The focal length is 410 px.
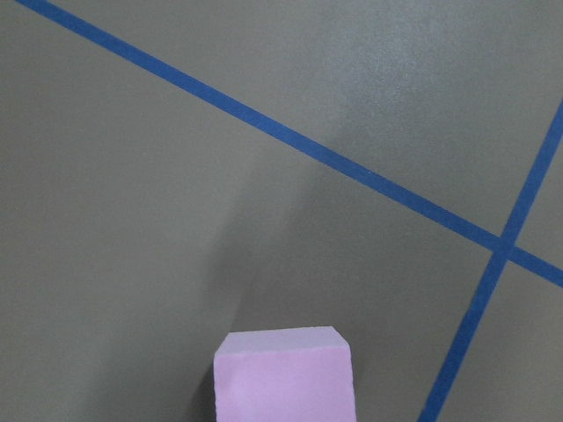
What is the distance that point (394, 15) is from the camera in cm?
27.2

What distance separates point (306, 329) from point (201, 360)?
66mm

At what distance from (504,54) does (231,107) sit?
0.18 metres

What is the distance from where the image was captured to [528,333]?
0.25 m

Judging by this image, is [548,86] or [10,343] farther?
[548,86]

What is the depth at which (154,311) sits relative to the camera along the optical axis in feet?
0.80

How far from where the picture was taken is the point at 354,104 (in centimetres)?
26.4

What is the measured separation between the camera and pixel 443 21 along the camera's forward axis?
0.27 meters

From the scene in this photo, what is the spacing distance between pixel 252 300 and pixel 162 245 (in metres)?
0.06

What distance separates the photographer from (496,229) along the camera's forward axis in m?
0.26

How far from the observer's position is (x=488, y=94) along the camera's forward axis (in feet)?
0.88

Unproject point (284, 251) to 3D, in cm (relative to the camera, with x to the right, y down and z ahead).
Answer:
(0.2, 2.6, 25.1)

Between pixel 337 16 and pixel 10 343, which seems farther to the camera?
pixel 337 16

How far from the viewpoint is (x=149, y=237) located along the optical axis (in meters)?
0.25

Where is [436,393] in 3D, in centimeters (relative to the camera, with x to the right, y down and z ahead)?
(9.3, 11.1, 24.3)

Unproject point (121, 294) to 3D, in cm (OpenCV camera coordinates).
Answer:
(-9.7, 5.1, 24.5)

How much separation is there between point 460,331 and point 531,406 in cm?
6.1

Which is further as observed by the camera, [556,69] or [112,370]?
[556,69]

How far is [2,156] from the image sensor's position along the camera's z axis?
254mm

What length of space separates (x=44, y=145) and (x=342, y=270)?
20.3cm

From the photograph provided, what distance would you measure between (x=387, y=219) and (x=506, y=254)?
0.08 meters
